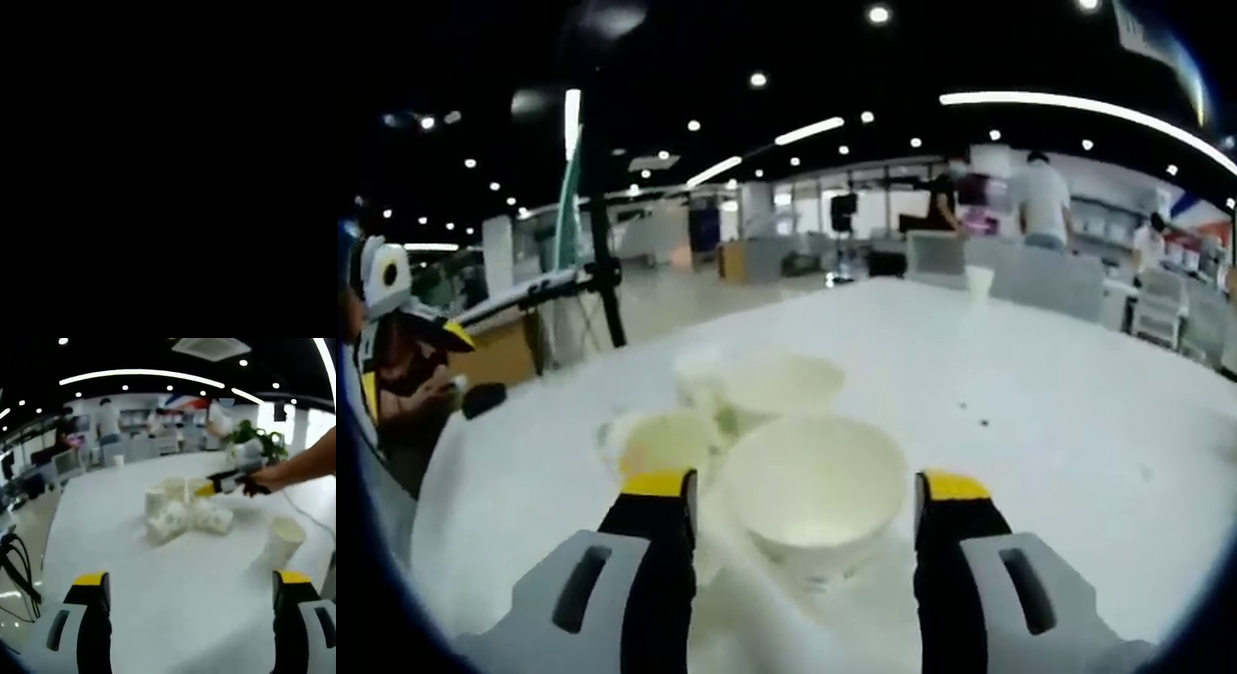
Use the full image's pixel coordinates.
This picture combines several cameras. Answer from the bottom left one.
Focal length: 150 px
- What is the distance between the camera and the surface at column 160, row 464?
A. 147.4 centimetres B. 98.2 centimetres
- B
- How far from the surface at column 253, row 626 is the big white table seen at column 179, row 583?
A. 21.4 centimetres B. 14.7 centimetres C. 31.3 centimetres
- B
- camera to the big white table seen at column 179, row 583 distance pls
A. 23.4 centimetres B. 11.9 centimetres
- A
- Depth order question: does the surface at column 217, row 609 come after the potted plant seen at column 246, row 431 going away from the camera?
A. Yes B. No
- B
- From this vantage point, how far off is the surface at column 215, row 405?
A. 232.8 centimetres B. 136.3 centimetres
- B
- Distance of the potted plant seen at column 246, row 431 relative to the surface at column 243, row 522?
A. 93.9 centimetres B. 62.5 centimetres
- B
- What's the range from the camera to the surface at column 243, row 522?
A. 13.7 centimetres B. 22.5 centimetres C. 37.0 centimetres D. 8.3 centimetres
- C
